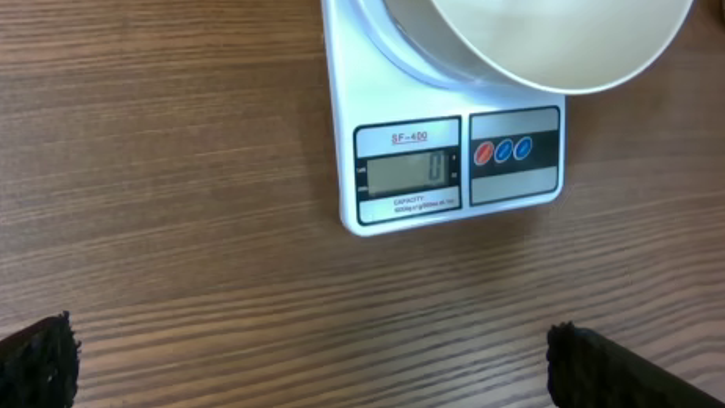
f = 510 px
the display L-R distance from jaws: right: 4.3 centimeters
the white scale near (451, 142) left/right from fingers: right: 7.2 centimeters
end effector to the white scale axial: 19.6 centimeters
tool tip to the display along axis: 18.1 centimeters
